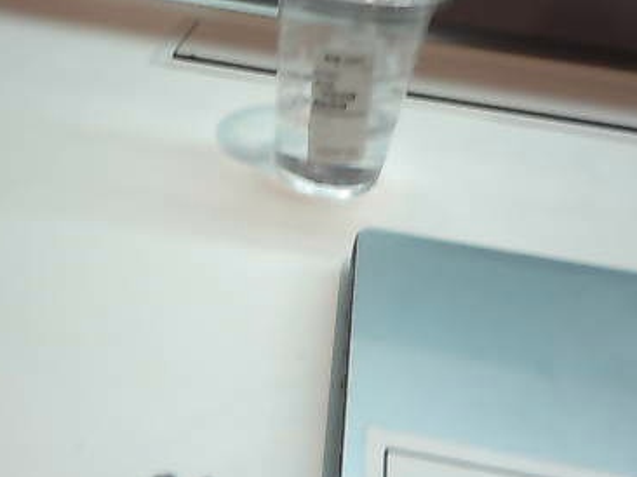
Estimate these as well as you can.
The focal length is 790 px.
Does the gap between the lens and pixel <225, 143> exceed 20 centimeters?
yes
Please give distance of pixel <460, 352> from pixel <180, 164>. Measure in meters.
0.216 meters
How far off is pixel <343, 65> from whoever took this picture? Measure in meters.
0.408 meters
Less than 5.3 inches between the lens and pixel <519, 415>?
no
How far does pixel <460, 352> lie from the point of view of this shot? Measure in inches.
13.0 inches
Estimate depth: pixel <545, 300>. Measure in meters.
0.370 meters
